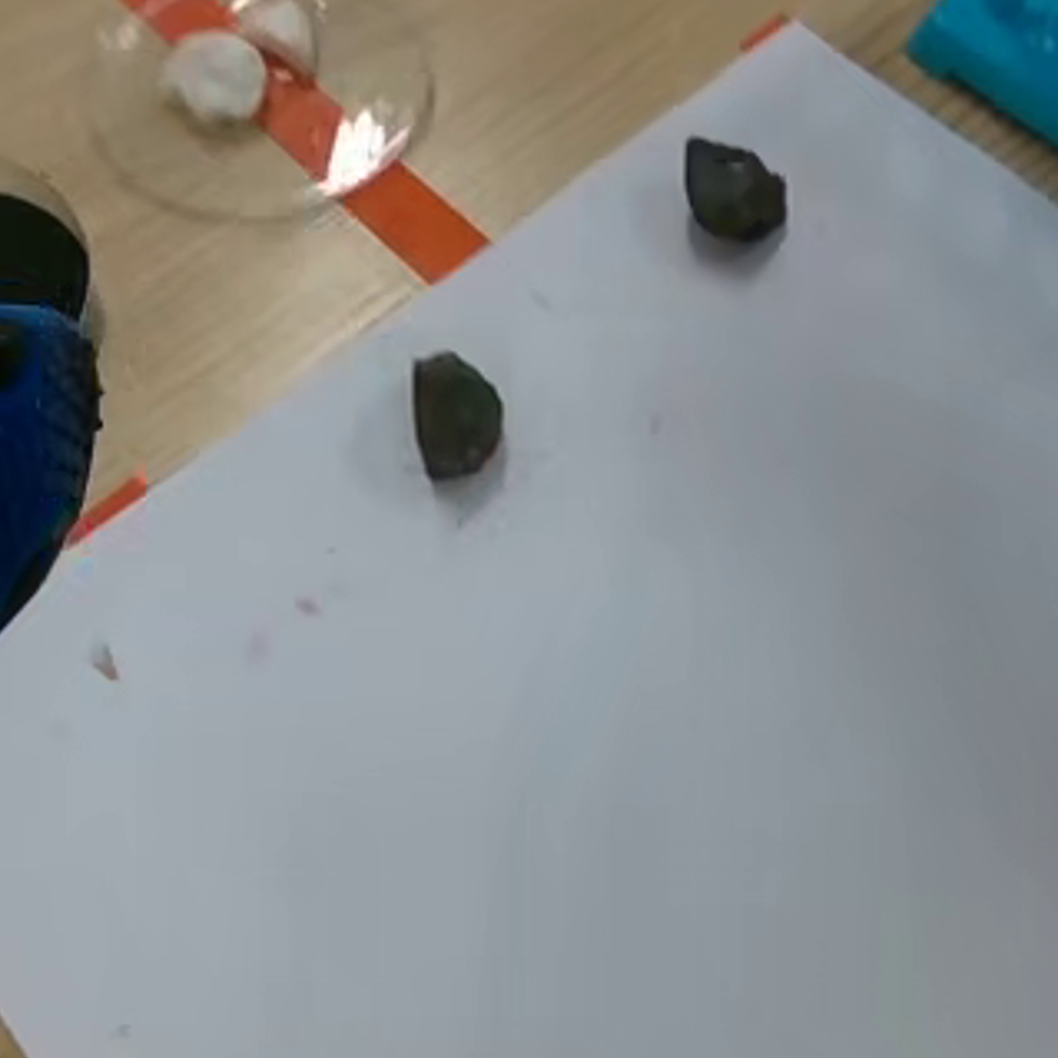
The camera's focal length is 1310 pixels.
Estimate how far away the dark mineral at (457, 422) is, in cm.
28.2
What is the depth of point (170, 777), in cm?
25.2
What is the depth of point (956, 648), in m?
0.267
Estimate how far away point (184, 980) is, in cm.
23.3
